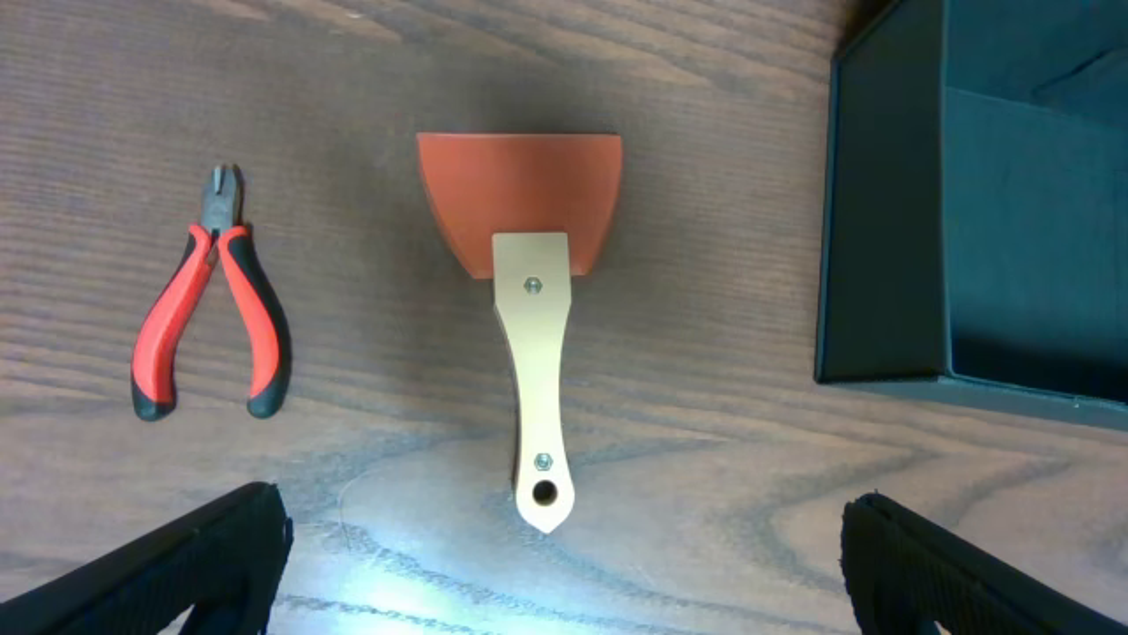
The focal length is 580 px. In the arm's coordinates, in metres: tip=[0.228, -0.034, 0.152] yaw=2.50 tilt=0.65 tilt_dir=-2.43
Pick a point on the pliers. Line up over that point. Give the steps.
Pliers: pixel (221, 230)
Spot straight below the gripper: (504, 460)
Gap right in the picture ≈ -0.123 m
Gap up in the picture ≈ 0.095 m
Picture right, in the arm's axes = (cos(yaw), sin(yaw)) = (cos(2.50), sin(2.50)) = (-0.801, 0.598)
Picture up, in the arm's axes = (-sin(yaw), cos(yaw)) = (-0.598, -0.801)
Move = gap right · picture right + gap up · picture up = -0.123 · (-0.801, 0.598) + 0.095 · (-0.598, -0.801) = (0.042, -0.150) m
New position = tip + move = (0.228, -0.034) + (0.042, -0.150) = (0.270, -0.184) m
Distance to move = √(0.042² + (-0.150)²) = 0.156 m
Lined up already (within 0.02 m)? 0.156 ≥ 0.02, so no
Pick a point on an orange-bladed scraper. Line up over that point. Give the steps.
Orange-bladed scraper: pixel (522, 187)
Spot straight below the gripper: (504, 460)
Gap right in the picture ≈ 0.003 m
Gap up in the picture ≈ 0.123 m
Picture right, in the arm's axes = (cos(yaw), sin(yaw)) = (cos(2.50), sin(2.50)) = (-0.801, 0.598)
Picture up, in the arm's axes = (-sin(yaw), cos(yaw)) = (-0.598, -0.801)
Move = gap right · picture right + gap up · picture up = 0.003 · (-0.801, 0.598) + 0.123 · (-0.598, -0.801) = (-0.076, -0.097) m
New position = tip + move = (0.228, -0.034) + (-0.076, -0.097) = (0.152, -0.131) m
Distance to move = √((-0.076)² + (-0.097)²) = 0.123 m
Lined up already (within 0.02 m)? 0.123 ≥ 0.02, so no
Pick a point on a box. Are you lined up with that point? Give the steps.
Box: pixel (973, 302)
Spot straight below the gripper: (504, 460)
Gap right in the picture ≈ 0.243 m
Gap up in the picture ≈ 0.081 m
Picture right, in the arm's axes = (cos(yaw), sin(yaw)) = (cos(2.50), sin(2.50)) = (-0.801, 0.598)
Picture up, in the arm's axes = (-sin(yaw), cos(yaw)) = (-0.598, -0.801)
Move = gap right · picture right + gap up · picture up = 0.243 · (-0.801, 0.598) + 0.081 · (-0.598, -0.801) = (-0.243, 0.080) m
New position = tip + move = (0.228, -0.034) + (-0.243, 0.080) = (-0.015, 0.046) m
Distance to move = √((-0.243)² + 0.080²) = 0.256 m
Lined up (within 0.02 m)? 0.256 ≥ 0.02, so no
